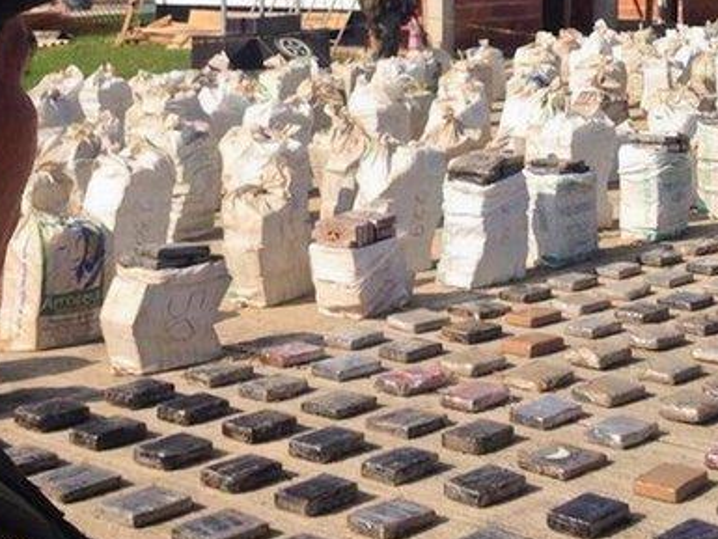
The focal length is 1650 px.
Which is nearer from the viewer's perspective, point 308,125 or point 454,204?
point 454,204

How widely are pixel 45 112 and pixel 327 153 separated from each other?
1.99 m

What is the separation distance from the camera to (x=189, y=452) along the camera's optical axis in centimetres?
503

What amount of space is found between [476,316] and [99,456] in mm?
2040

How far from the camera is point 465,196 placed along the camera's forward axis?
7177mm

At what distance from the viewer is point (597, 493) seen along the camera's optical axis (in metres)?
4.77

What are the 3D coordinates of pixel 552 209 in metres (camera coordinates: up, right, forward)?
(0.28, 0.90, 7.66)

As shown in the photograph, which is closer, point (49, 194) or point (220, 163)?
point (49, 194)

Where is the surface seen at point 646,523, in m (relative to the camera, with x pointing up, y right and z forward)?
(-0.69, 0.78, 4.53)

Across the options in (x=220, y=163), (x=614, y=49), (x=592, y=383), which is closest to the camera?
(x=592, y=383)

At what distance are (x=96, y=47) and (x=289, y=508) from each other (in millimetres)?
14704

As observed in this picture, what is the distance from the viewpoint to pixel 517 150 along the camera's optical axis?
8988 millimetres

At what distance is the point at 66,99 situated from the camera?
31.5 feet

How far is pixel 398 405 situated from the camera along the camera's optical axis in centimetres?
564

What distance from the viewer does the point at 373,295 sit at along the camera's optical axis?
6758mm

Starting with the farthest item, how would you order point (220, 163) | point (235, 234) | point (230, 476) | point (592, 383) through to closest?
1. point (220, 163)
2. point (235, 234)
3. point (592, 383)
4. point (230, 476)

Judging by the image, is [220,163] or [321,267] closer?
[321,267]

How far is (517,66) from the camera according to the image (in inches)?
505

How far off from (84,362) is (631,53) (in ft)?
26.4

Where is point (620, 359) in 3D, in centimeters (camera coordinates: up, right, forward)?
(-33, 97, 615)

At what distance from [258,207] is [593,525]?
2.84 meters

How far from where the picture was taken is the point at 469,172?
712cm

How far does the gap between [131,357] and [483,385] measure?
4.12ft
